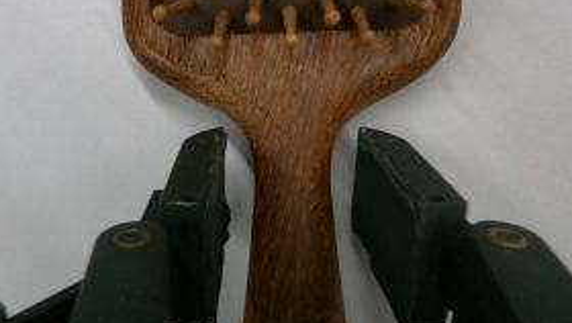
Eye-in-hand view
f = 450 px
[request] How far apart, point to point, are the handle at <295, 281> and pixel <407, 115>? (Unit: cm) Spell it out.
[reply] Five centimetres.
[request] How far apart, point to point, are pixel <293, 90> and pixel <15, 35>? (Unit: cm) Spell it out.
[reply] Eight centimetres.
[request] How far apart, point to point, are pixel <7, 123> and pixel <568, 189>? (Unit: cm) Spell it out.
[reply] Fifteen centimetres.
